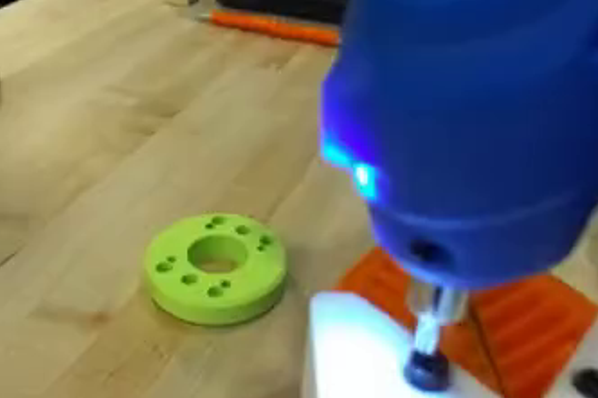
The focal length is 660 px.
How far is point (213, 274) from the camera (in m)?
0.39
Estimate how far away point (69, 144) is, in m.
0.54
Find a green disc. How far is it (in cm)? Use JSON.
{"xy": [213, 258], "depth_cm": 42.5}
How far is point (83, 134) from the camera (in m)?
0.56
